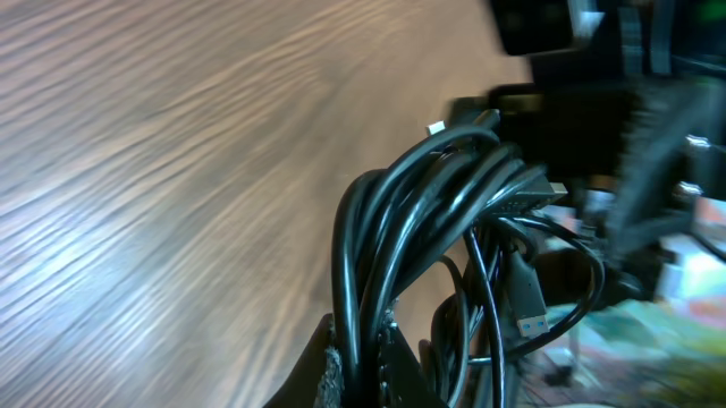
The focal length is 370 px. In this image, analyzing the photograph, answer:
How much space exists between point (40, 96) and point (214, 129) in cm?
10.7

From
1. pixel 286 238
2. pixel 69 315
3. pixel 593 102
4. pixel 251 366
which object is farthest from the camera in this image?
pixel 286 238

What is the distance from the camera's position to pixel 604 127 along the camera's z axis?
0.180 metres

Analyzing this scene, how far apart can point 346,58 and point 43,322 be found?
363 mm

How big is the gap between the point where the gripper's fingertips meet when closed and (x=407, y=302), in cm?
26.8

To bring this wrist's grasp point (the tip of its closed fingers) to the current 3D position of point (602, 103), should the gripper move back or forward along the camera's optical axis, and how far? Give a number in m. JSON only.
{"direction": "forward", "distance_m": 0.081}

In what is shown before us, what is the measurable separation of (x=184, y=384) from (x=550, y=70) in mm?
277

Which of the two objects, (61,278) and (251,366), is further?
(251,366)

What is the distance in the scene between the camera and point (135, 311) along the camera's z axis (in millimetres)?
221

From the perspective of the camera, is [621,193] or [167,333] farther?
[167,333]

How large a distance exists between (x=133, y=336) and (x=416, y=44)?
0.496 metres

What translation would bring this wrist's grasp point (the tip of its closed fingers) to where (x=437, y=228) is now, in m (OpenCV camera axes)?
(0.020, -0.028, 0.001)

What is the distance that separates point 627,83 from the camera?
0.172m

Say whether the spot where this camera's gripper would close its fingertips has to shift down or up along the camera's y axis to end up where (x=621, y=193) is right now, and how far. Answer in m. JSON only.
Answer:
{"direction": "up", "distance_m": 0.038}

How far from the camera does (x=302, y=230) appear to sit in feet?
1.022

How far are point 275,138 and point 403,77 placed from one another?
0.232 meters

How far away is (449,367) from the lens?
0.143 m

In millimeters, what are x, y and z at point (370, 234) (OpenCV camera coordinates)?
(1, 8, 95)

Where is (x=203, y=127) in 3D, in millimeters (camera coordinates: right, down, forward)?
(-127, -61, 289)

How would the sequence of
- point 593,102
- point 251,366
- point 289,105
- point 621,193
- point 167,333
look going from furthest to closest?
point 289,105, point 251,366, point 167,333, point 593,102, point 621,193

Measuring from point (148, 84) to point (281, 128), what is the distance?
0.109m

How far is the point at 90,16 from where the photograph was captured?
0.265 meters

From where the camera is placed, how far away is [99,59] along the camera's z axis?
25.9 cm

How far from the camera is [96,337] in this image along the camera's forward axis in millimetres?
206

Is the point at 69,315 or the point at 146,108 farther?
the point at 146,108

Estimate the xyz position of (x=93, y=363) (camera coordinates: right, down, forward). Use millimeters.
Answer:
(-149, 87, 201)

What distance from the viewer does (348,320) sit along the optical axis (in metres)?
0.081
